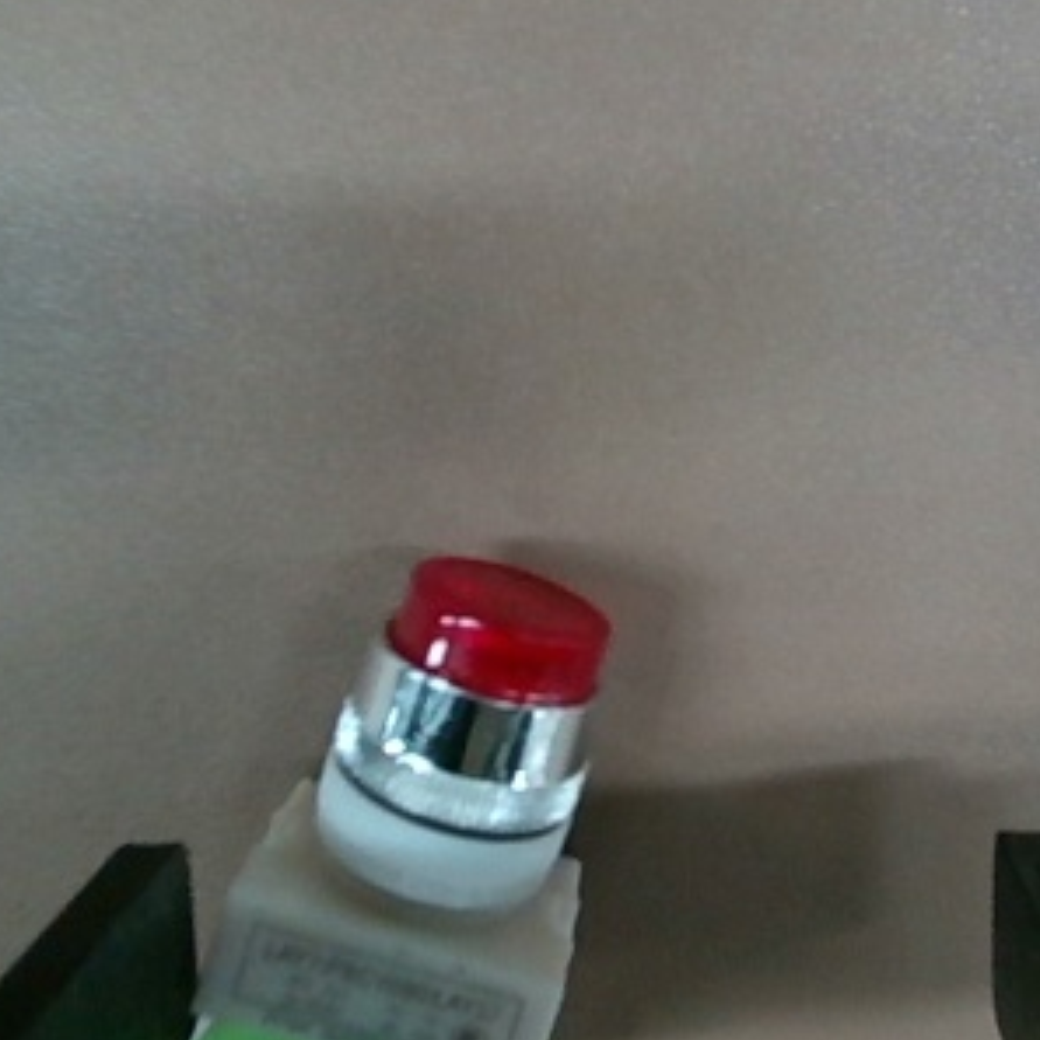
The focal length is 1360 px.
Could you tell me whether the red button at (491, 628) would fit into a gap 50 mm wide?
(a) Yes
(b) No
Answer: (a) Yes
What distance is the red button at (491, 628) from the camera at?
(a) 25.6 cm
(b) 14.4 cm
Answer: (b) 14.4 cm
